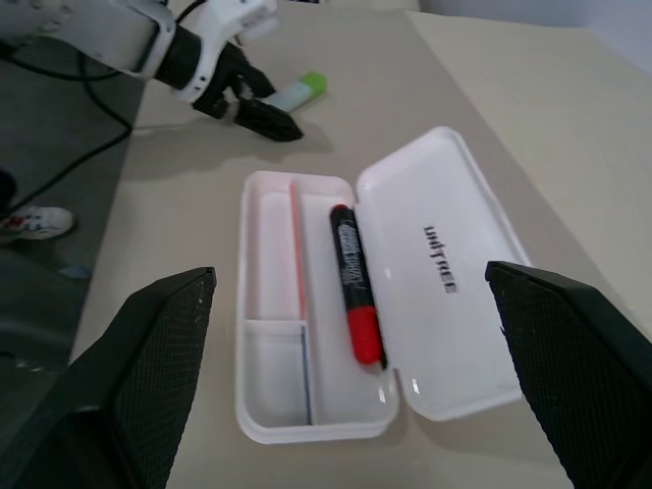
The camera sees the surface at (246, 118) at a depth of 351 millimeters.
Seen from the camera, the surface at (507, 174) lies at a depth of 405 millimeters.
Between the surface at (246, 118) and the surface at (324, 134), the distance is 82 millimeters.
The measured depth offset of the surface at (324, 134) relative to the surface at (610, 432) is 335 millimeters.
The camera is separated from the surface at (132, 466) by 59 millimeters.
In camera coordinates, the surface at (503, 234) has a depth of 231 millimeters.
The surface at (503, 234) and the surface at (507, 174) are 204 millimeters apart.
